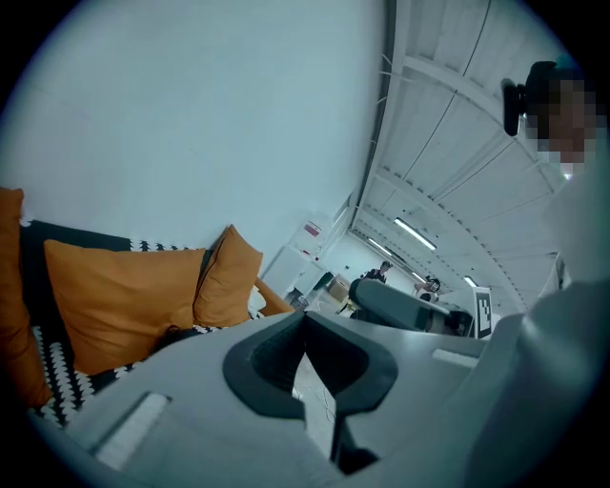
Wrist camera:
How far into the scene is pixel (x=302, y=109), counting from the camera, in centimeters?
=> 61.8 cm
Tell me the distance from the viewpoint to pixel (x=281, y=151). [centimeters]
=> 72.6 cm
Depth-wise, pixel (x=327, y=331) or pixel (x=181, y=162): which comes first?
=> pixel (x=327, y=331)
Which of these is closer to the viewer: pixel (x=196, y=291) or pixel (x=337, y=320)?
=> pixel (x=337, y=320)
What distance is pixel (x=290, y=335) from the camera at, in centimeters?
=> 8.6 cm
